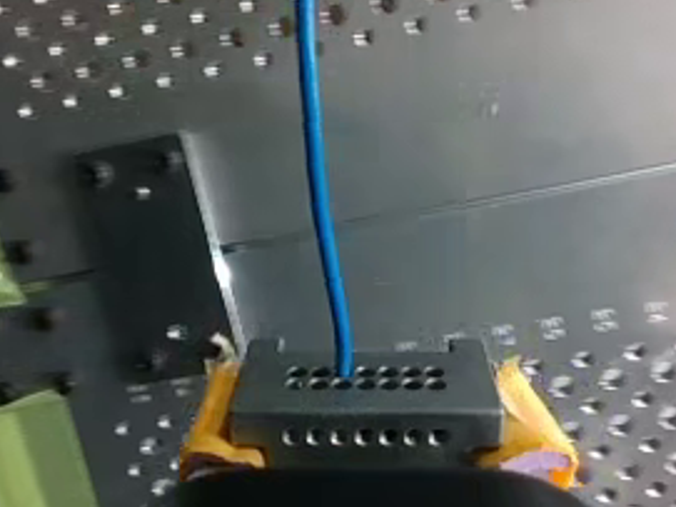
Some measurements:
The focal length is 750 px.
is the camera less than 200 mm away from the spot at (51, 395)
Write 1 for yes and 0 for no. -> 0
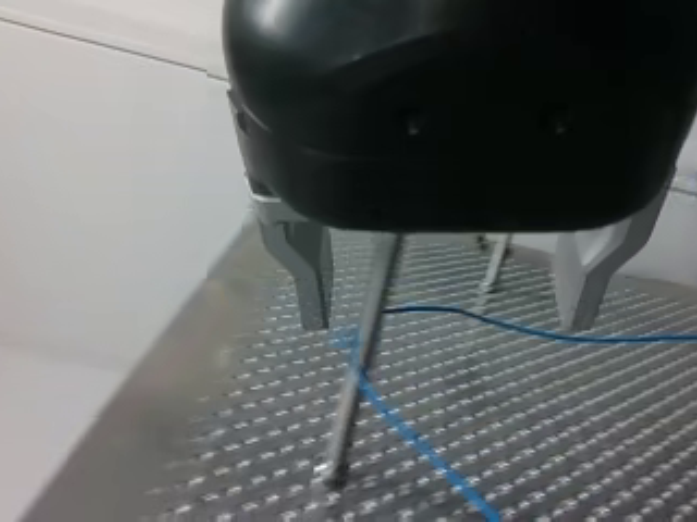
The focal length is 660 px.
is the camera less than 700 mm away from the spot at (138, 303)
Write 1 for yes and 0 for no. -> 0
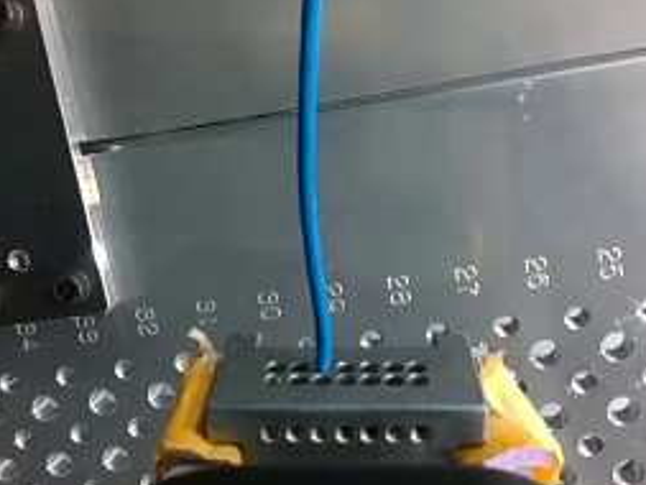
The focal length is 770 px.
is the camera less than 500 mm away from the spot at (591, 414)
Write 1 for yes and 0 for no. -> 1
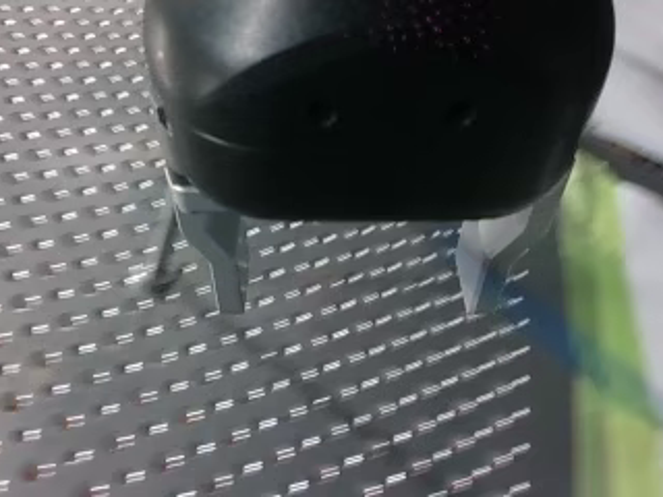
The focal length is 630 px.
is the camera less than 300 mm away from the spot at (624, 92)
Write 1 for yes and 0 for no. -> 0
